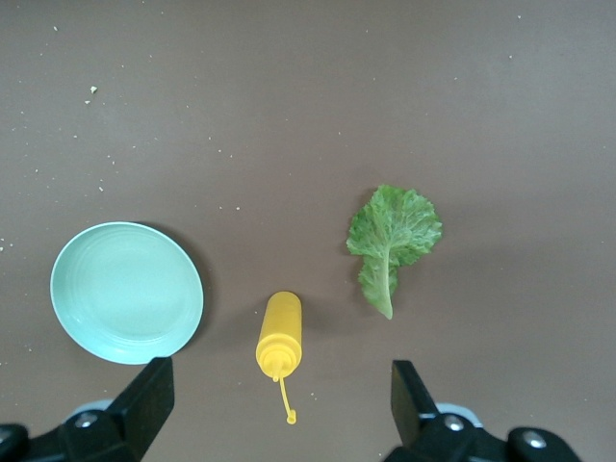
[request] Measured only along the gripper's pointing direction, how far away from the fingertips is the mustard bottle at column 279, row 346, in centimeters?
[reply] Still 19.8 centimeters.
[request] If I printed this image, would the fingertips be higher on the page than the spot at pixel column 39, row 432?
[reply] Yep.
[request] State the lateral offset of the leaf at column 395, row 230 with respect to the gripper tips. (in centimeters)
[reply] About 12.3 centimeters to the right.
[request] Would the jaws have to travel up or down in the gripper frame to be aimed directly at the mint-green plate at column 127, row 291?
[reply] Go down.
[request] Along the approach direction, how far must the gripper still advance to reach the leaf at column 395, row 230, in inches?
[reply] 12.8 inches forward.
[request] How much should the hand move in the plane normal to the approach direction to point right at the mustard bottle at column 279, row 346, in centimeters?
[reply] Shift 1.8 centimeters to the left and 7.7 centimeters down.
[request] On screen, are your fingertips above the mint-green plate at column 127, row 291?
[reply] Nope.
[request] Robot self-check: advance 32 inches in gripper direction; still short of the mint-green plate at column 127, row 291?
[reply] Nope
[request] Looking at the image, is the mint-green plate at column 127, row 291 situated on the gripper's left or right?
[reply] I'd say left.
